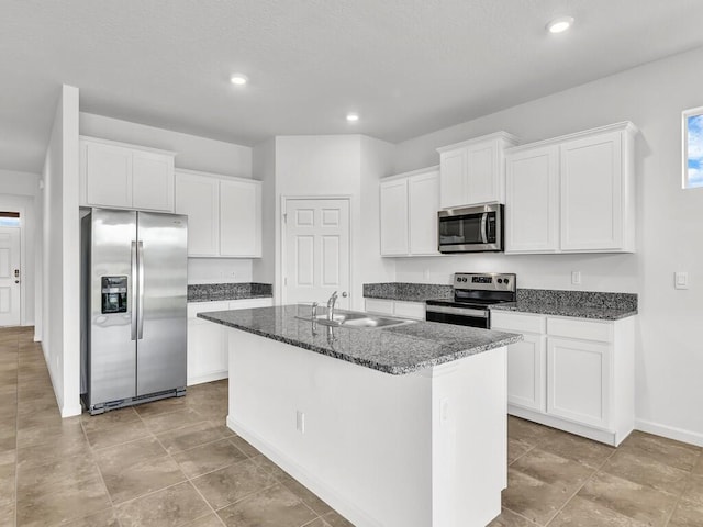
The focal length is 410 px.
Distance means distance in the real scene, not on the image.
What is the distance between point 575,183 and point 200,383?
4.07 meters

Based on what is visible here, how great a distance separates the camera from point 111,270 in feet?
11.9

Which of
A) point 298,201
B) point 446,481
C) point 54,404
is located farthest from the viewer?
point 298,201

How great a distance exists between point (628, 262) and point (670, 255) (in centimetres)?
27

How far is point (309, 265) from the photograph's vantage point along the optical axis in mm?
4840

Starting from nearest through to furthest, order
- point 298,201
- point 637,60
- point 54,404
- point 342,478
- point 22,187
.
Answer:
point 342,478 < point 637,60 < point 54,404 < point 298,201 < point 22,187

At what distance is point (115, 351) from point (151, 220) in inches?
48.2

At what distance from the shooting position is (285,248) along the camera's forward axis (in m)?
4.84

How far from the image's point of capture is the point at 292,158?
4887 mm

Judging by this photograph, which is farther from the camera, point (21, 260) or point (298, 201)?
point (21, 260)

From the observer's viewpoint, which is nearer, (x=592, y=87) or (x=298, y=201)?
(x=592, y=87)

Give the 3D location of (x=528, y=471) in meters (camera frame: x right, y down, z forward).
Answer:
(1.11, 1.30, 2.57)

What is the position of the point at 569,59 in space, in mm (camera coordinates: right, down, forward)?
(1619, -1513, 3062)

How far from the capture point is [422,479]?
1.74 metres

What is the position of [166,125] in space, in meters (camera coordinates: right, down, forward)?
(-2.03, -1.51, 4.52)

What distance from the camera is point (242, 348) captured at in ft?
9.94

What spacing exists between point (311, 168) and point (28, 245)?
654 centimetres

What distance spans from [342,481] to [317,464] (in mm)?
218

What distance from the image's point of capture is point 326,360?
226 centimetres

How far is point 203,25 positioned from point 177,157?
96.5 inches

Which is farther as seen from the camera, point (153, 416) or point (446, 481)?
point (153, 416)

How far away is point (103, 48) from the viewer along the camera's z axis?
288 centimetres

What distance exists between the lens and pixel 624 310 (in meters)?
3.21
